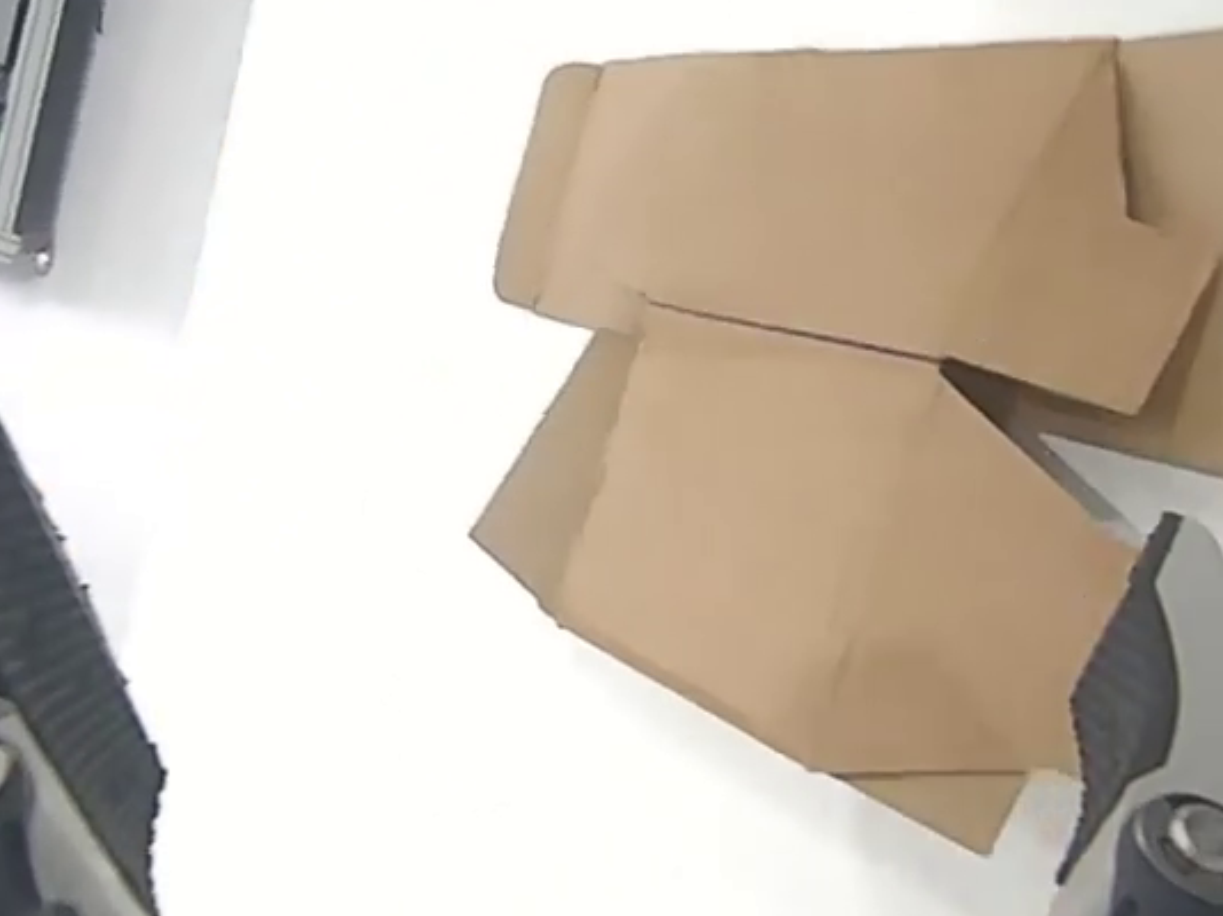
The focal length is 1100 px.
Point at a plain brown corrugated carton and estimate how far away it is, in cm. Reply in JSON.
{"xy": [798, 530], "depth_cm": 21.7}
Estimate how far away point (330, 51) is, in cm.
47.6
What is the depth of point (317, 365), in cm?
44.3
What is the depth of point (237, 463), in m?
0.484
